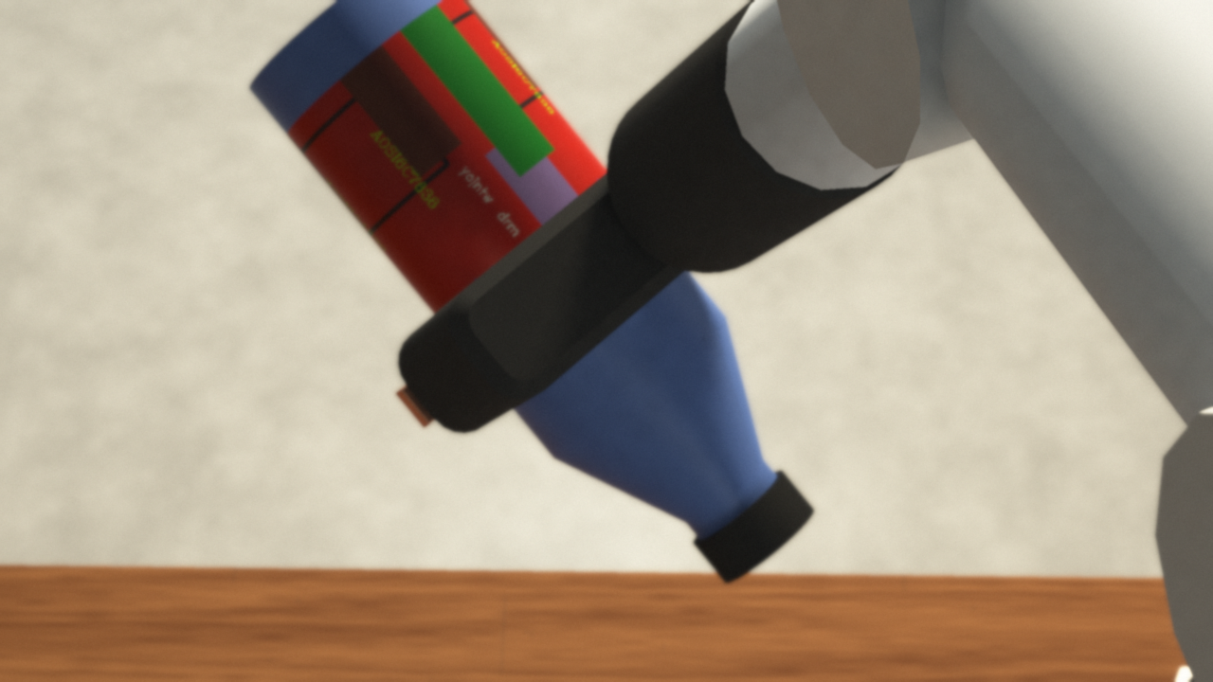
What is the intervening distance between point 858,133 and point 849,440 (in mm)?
1580

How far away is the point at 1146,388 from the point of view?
77.67 inches

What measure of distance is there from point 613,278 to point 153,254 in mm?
1620

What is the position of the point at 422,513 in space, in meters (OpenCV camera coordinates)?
(-0.149, 0.139, 1.896)

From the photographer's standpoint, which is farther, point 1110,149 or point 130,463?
point 130,463

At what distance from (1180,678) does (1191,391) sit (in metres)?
0.571

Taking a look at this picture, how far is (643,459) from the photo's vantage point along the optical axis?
0.583 meters

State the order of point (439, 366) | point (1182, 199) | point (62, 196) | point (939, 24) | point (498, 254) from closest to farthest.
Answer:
1. point (1182, 199)
2. point (939, 24)
3. point (439, 366)
4. point (498, 254)
5. point (62, 196)

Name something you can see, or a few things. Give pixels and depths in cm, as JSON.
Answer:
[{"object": "bottle", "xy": [474, 192], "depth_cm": 57.1}]

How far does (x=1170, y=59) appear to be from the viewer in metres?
0.295

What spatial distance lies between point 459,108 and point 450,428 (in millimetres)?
89

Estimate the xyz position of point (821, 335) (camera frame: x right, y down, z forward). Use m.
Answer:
(0.183, -0.004, 2.007)

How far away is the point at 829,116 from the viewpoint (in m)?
0.382

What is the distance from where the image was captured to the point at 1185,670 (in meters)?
0.816

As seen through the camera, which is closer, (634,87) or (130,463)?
(130,463)

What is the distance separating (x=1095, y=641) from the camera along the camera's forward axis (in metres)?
0.835

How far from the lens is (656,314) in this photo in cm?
57.7

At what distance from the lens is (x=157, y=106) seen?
216.9cm
